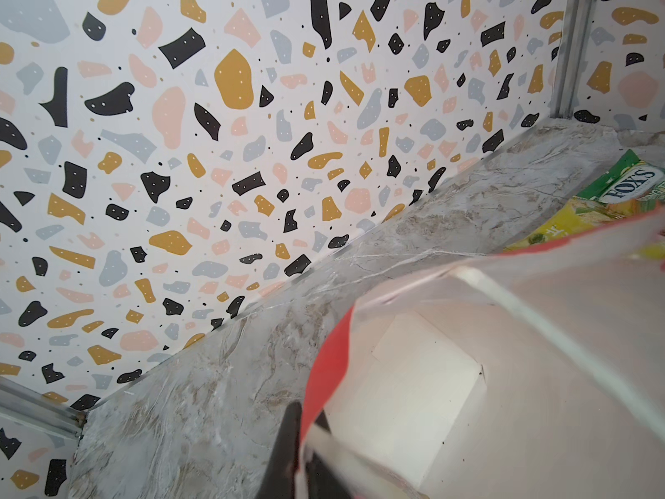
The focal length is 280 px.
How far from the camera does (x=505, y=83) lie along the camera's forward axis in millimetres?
601

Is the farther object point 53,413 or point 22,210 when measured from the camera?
point 53,413

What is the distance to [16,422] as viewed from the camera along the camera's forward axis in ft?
1.374

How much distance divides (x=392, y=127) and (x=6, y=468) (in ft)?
2.744

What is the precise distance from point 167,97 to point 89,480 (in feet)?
1.826

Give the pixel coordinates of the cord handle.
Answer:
[572,346]

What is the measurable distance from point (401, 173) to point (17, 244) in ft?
2.108

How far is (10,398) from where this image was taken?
41.0 centimetres

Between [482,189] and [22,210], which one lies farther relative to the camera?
[482,189]

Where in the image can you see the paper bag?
[520, 379]

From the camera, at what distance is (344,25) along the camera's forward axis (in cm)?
42.7

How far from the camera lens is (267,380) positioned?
421 mm

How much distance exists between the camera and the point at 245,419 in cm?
38.7

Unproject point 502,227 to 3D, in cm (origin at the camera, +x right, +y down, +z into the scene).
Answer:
(27.8, -3.3, 48.8)

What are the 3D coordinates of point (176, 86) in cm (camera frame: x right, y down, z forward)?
(-21.0, -20.3, 36.4)

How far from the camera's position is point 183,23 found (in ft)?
1.121

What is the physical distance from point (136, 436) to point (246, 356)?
21.3 centimetres

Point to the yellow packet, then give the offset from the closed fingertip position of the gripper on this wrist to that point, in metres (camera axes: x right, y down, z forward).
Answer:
(562, 225), offset (0.316, -0.085, 0.314)

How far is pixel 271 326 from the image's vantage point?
1.625 ft

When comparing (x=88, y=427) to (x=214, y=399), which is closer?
(x=214, y=399)

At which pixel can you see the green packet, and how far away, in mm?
(626, 187), 434 mm
